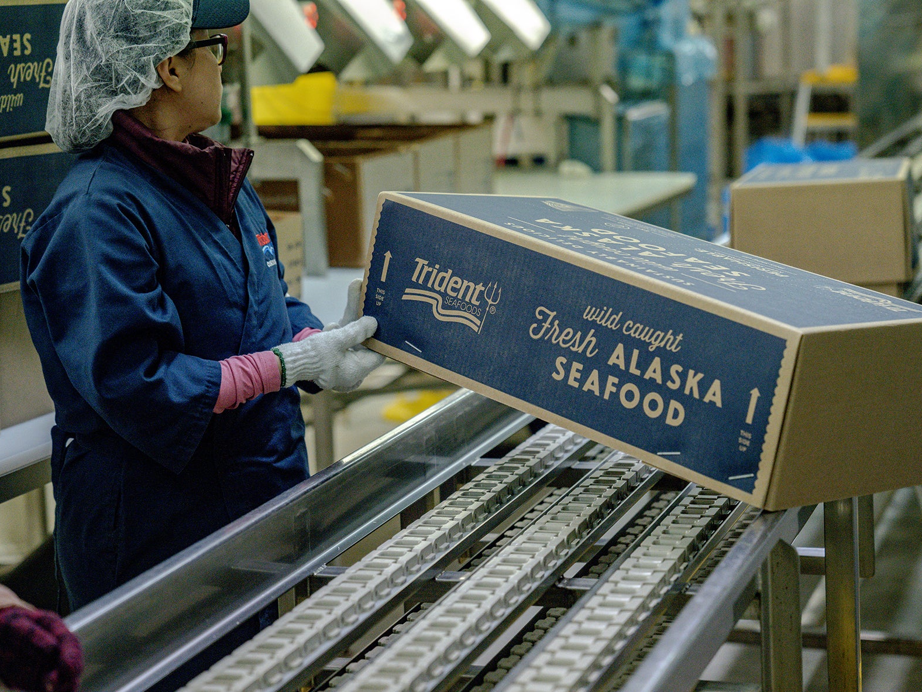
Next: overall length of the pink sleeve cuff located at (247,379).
Estimated 0.17m.

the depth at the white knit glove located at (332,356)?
Estimated at 2.56m.

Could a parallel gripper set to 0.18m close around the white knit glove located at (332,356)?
yes

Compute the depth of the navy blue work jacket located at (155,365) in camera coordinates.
2.39m or so.

